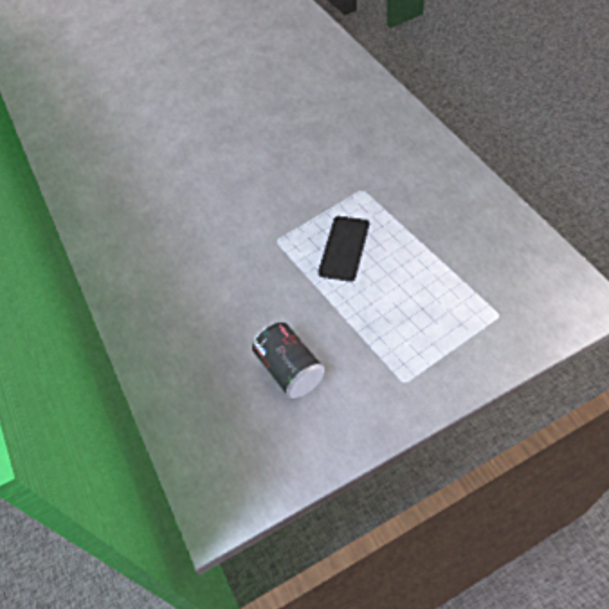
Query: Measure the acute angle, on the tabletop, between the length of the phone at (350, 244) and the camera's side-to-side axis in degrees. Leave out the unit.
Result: 76
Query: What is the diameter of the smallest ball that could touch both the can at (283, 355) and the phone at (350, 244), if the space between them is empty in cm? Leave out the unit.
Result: 14
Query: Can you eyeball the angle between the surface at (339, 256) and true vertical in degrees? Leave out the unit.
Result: 90
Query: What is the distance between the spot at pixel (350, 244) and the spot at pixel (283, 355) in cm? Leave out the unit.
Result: 30
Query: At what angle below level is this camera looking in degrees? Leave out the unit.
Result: 56
